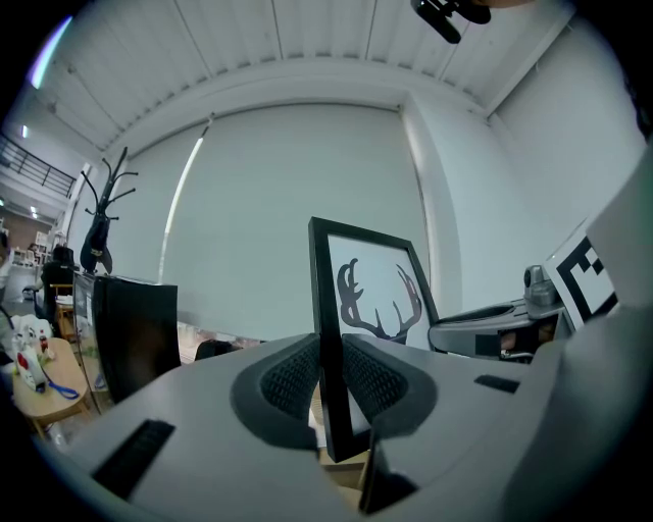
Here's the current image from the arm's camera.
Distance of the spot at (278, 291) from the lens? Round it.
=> 29 inches
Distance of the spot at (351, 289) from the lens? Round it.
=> 5 inches
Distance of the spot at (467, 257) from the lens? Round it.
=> 24 inches
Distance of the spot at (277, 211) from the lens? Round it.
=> 32 inches
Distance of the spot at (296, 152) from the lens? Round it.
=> 35 inches
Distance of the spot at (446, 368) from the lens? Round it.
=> 2 inches
